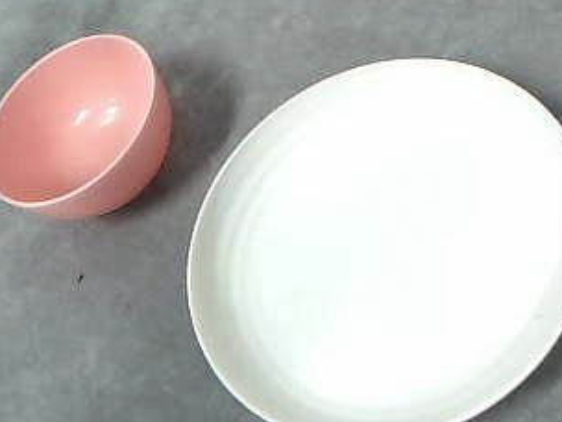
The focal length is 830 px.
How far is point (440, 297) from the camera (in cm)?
39.0
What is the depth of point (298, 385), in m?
0.392
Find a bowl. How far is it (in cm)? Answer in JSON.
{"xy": [74, 139], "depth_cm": 54.5}
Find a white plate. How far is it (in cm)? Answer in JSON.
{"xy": [392, 245], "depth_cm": 41.5}
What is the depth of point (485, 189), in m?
0.408
